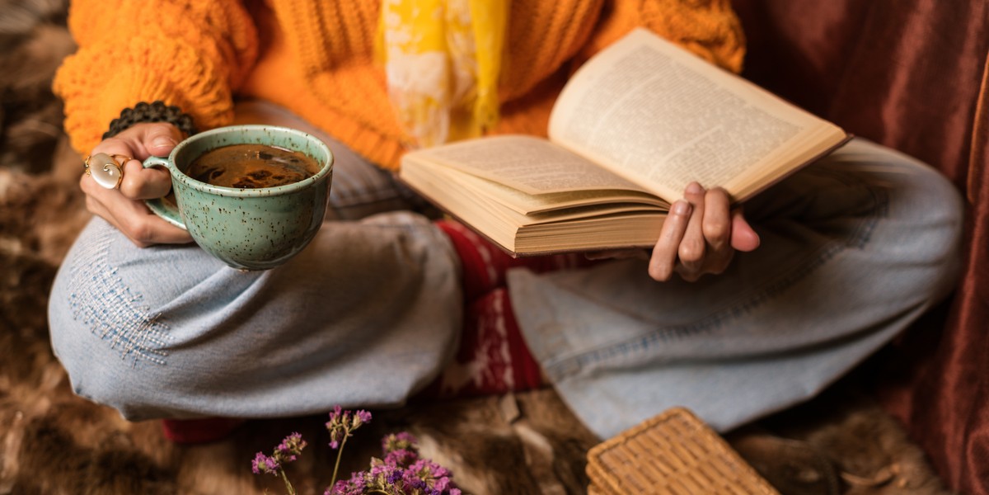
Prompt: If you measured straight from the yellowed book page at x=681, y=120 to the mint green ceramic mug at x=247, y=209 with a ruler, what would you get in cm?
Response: Somewhere around 32.1 cm.

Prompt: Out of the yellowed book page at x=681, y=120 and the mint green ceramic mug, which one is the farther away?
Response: The yellowed book page, it's more distant.

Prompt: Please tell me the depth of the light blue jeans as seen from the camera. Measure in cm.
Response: 92.9 cm.

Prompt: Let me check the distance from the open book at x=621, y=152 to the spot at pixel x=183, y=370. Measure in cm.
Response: approx 33.5 cm

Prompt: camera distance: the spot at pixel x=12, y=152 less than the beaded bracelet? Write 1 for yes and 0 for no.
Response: 0

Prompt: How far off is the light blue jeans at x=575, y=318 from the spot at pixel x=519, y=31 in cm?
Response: Looks like 23.6 cm.

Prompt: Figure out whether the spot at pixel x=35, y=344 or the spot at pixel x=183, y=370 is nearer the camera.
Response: The nearer one is the spot at pixel x=183, y=370.

